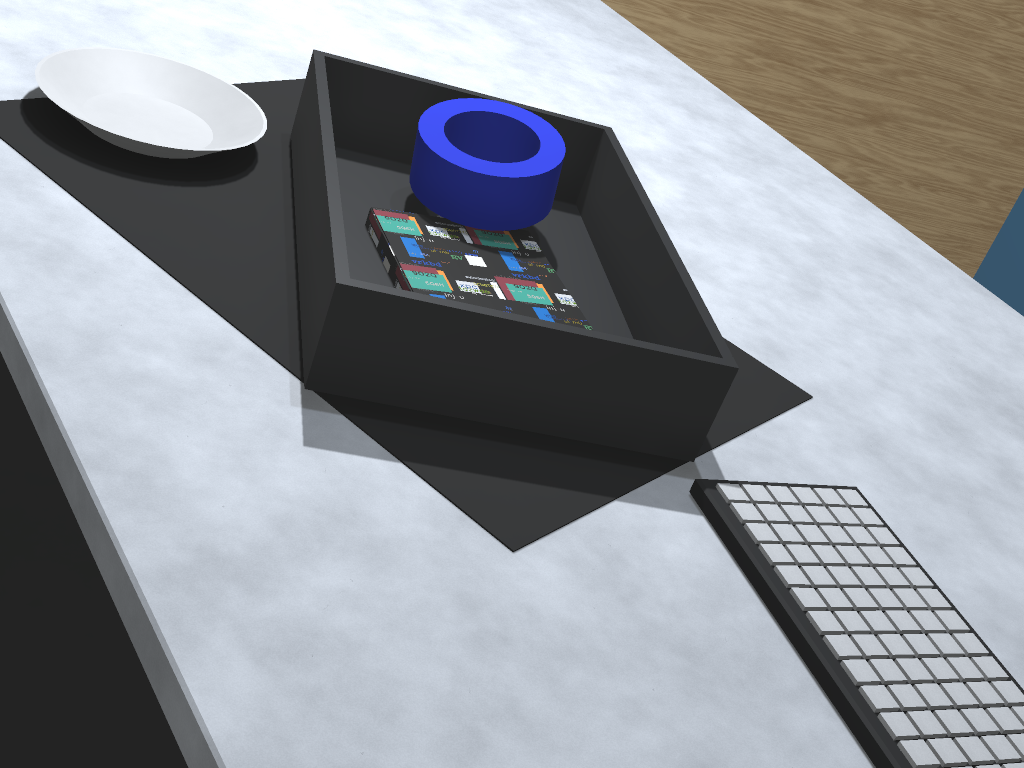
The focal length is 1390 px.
How far away from the viewer does the point at [633, 149] sit? Answer in inches. Round it. Just the number.
55
How far is the plate at [150, 102] located from the point at [729, 466]? Answer in inches. Round it. Just the number.
21
In this picture, how far from the camera is the plate at [150, 102]? Answer in inches. Round it. Just the number.
43
Find the real distance, not the image one, between the point at [885, 546] and the point at [557, 232]. Answer in inches. Round it. Just the number.
16
Checking: how far is the point at [462, 311] from the point at [323, 136]? Answer in inches. Round it. Just the number.
9
distance from camera to the point at [885, 546]? Answer in inches. Round it. Just the number.
34
Please report the distance between the lens and the point at [323, 136]. Answer in inches. Round it. Just the number.
38
How far away does the point at [462, 311] sit from the point where this was shot? Answer in inches. Round it. Just the number.
32
